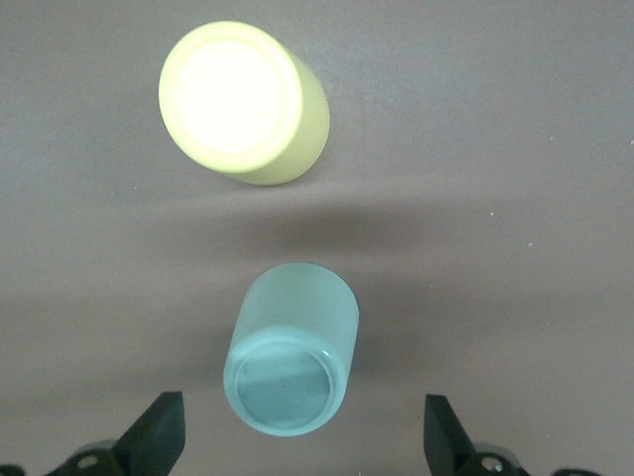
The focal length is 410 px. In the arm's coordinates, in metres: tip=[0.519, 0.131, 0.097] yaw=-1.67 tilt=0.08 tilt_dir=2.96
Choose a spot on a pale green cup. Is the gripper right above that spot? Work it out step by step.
Pale green cup: pixel (292, 350)
Spot straight below the gripper: (311, 380)
Offset right in the image ≈ -0.007 m
Offset up in the image ≈ 0.014 m
Image right, in the arm's axes = (cos(yaw), sin(yaw)) = (cos(-1.67), sin(-1.67)) = (-0.099, -0.995)
Image up, in the arm's axes = (-sin(yaw), cos(yaw)) = (0.995, -0.099)
Move = offset right × image right + offset up × image up = -0.007 × (-0.099, -0.995) + 0.014 × (0.995, -0.099) = (0.015, 0.006) m
Goal = tip + move = (0.519, 0.131) + (0.015, 0.006) = (0.534, 0.137) m
Distance to move = √(0.015² + 0.006²) = 0.016 m
Lined up (within 0.02 m)? 0.016 < 0.02, so yes
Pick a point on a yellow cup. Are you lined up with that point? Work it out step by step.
Yellow cup: pixel (243, 101)
Spot straight below the gripper: (311, 380)
Offset right in the image ≈ -0.023 m
Offset up in the image ≈ 0.118 m
Image right, in the arm's axes = (cos(yaw), sin(yaw)) = (cos(-1.67), sin(-1.67)) = (-0.099, -0.995)
Image up, in the arm's axes = (-sin(yaw), cos(yaw)) = (0.995, -0.099)
Move = offset right × image right + offset up × image up = -0.023 × (-0.099, -0.995) + 0.118 × (0.995, -0.099) = (0.120, 0.011) m
Goal = tip + move = (0.519, 0.131) + (0.120, 0.011) = (0.639, 0.142) m
Distance to move = √(0.120² + 0.011²) = 0.121 m
Lined up (within 0.02 m)? 0.121 ≥ 0.02, so no
